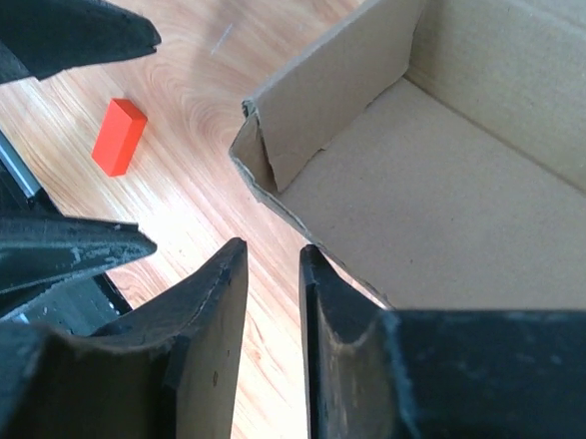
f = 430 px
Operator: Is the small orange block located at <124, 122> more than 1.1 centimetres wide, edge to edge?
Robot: Yes.
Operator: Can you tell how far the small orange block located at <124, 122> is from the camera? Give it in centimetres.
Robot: 28.5 centimetres.
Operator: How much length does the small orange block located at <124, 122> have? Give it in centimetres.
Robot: 5.2 centimetres.
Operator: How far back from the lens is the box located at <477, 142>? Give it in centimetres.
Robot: 18.0 centimetres.
